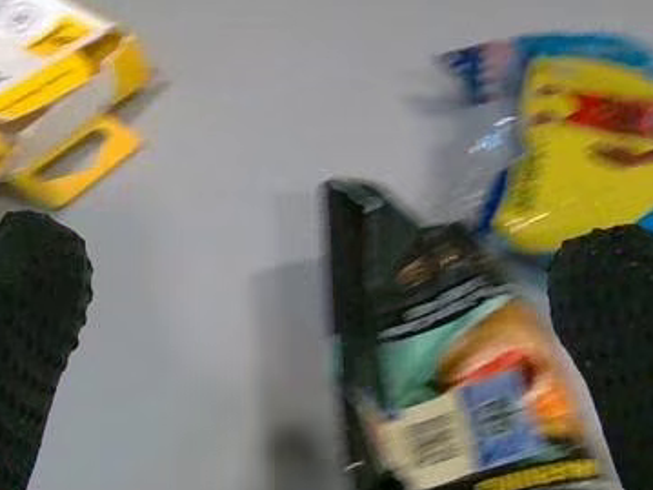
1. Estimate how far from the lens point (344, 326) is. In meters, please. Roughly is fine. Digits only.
0.17
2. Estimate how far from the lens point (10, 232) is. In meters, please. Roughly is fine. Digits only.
0.09
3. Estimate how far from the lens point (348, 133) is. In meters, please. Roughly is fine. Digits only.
0.26
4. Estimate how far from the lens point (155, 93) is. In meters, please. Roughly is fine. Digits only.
0.28
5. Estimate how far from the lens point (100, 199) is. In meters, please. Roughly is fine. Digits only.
0.23
